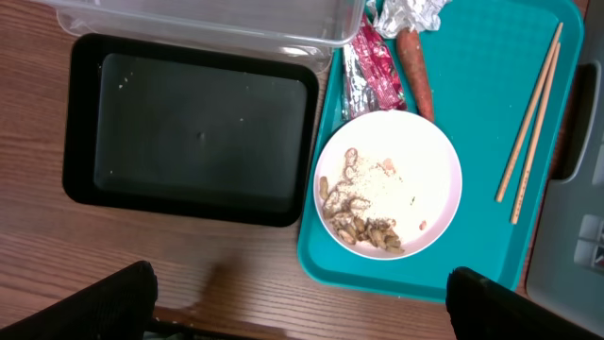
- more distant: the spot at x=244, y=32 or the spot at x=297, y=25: The spot at x=297, y=25.
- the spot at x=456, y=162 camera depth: 0.38 m.
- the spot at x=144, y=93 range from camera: 0.37 m.
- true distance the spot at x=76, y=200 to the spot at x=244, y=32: 0.28 m.
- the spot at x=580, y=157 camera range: 0.38 m.
